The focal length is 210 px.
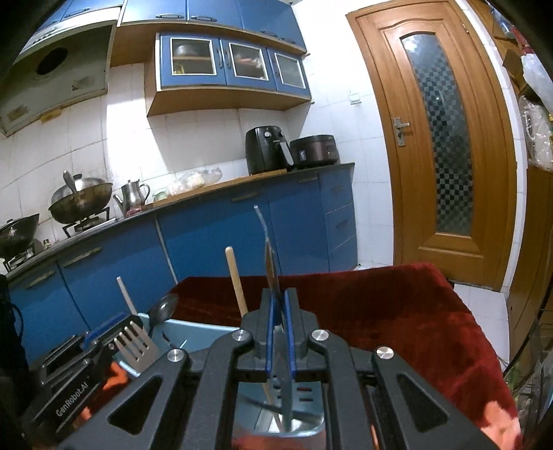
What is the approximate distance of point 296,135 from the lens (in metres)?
1.56

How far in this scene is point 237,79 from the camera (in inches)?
35.36

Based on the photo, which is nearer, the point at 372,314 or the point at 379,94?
the point at 372,314

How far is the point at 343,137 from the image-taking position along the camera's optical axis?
4.244ft

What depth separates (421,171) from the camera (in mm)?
1001

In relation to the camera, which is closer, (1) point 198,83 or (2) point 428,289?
(2) point 428,289

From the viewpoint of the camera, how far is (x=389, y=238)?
52.10 inches

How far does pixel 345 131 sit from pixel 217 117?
862mm

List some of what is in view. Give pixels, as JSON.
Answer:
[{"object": "flat metal utensil", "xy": [271, 262]}]

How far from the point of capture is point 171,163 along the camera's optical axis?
3.407 ft

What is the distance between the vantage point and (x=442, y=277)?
0.28 m

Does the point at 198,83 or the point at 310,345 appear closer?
the point at 310,345

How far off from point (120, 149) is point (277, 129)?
0.90m

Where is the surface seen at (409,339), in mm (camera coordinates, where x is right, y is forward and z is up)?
(161, 200, -120)

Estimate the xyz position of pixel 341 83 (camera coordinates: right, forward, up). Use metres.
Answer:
(0.442, 1.112, 1.069)

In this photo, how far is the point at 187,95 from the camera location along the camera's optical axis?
2.694ft

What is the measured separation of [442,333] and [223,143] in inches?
54.92

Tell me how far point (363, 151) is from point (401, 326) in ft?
4.25
